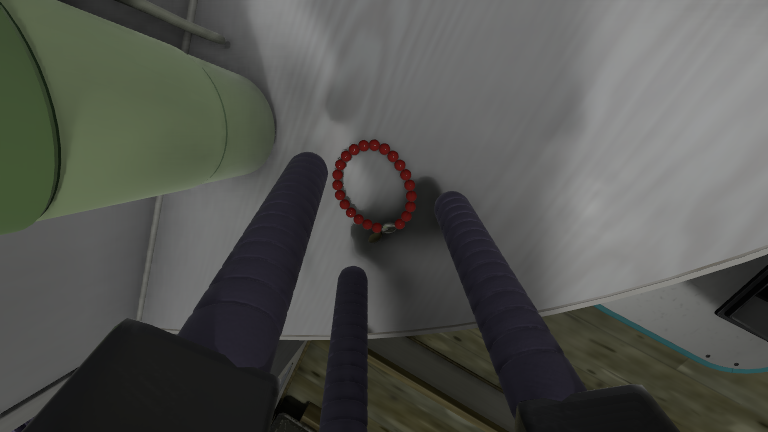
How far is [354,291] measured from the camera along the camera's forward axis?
137 millimetres

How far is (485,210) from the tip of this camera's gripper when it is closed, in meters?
0.07

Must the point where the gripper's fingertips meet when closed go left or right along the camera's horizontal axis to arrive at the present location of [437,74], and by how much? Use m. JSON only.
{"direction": "right", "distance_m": 0.035}

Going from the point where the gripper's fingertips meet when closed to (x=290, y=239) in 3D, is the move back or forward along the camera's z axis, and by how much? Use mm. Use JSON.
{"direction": "back", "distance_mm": 73}

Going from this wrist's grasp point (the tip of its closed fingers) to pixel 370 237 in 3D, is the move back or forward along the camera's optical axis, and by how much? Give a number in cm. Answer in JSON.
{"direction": "forward", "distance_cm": 3.5}

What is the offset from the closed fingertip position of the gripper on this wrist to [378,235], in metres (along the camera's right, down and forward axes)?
(0.003, 0.012, 0.033)

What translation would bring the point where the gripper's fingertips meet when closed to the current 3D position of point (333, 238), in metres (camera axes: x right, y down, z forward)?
(-0.029, 0.015, 0.046)

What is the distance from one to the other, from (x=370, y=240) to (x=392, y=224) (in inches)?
0.74

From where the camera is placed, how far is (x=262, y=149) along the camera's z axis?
167 mm

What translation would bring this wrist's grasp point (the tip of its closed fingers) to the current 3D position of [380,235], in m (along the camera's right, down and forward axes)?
(0.004, 0.012, 0.033)

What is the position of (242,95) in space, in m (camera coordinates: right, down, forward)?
(-0.077, -0.065, 0.147)

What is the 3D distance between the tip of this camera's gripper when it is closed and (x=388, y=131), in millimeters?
54

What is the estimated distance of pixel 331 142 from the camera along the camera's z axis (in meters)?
0.17

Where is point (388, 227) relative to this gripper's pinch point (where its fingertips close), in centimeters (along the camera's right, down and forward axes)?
(0.9, 0.7, 2.8)

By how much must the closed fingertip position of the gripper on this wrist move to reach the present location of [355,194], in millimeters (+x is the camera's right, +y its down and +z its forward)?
(-12, -14, 34)

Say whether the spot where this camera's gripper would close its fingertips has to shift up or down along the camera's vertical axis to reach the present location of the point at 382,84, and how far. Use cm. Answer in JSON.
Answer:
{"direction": "up", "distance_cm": 7.5}

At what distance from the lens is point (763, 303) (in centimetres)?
52.8

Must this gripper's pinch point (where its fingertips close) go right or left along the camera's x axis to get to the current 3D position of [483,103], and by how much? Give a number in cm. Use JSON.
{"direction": "right", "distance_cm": 6.0}
